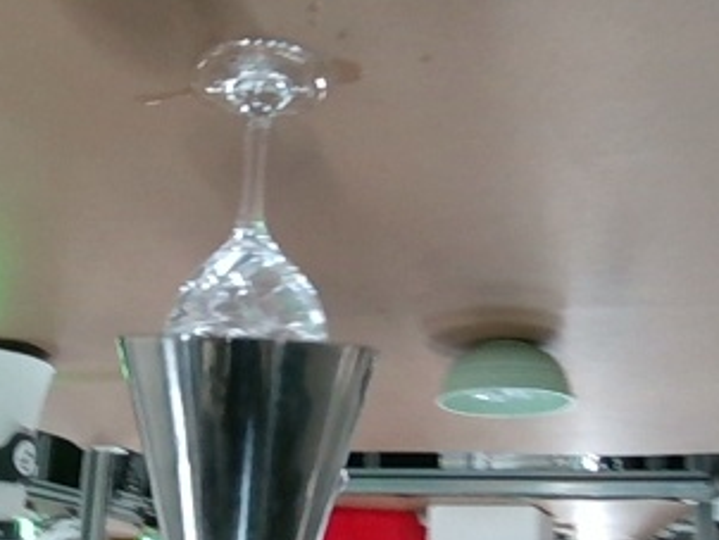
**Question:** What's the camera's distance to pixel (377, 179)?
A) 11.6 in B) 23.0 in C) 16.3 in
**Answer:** B

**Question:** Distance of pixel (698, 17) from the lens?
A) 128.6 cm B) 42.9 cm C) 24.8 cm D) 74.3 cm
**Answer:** B

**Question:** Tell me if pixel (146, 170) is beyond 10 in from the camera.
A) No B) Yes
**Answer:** B

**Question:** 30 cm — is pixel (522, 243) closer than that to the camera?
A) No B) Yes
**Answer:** A

